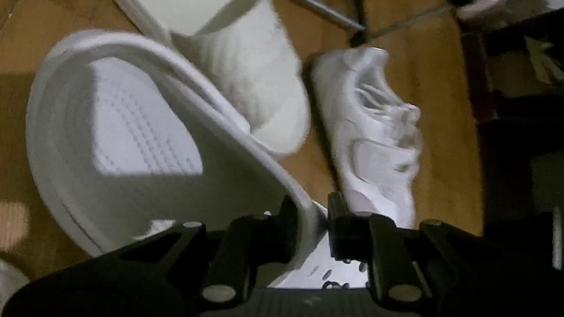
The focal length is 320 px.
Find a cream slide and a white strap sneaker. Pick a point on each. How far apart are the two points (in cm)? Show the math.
Cream slide: at (223, 56), depth ≈ 20.8 cm
White strap sneaker: at (372, 128), depth ≈ 32.5 cm
Gap in the image plane ≈ 13.0 cm
Depth gap = 32.5 - 20.8 = 11.7 cm
Distance = √(gap in the image plane² + depth gap²) = √(13.0² + 11.7²) = 17.5 cm
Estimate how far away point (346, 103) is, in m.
0.326
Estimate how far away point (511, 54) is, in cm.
94.7
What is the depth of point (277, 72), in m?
0.250
